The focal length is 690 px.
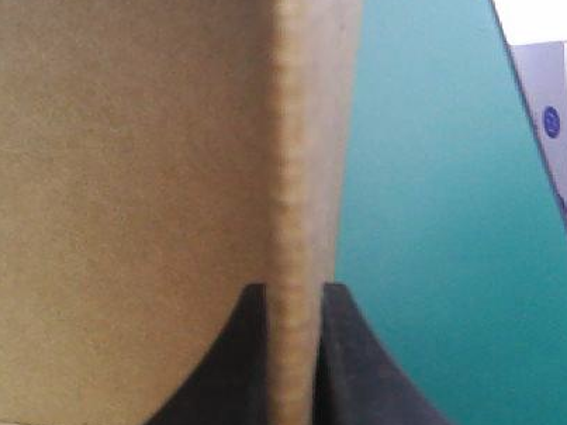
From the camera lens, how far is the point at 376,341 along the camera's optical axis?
0.099 m

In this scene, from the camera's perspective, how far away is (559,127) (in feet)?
0.916

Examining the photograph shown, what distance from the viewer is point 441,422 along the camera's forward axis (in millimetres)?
81

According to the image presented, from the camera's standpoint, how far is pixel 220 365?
0.302ft

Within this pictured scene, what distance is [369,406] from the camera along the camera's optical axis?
83 millimetres

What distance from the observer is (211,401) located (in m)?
0.084

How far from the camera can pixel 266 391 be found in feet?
0.286

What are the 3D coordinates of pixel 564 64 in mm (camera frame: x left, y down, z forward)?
(-111, -59, 272)

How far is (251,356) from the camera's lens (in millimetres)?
94

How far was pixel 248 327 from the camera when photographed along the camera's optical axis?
0.102 m
